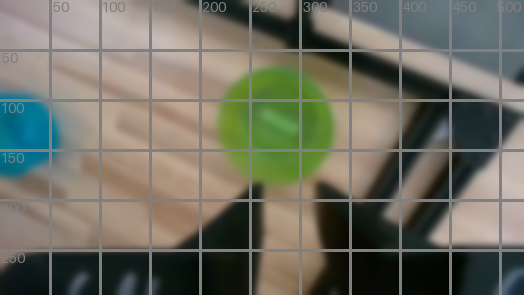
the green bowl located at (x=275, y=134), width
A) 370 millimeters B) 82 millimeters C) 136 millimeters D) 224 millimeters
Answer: C
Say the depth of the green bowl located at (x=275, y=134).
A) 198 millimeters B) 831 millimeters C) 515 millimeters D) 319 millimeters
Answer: D
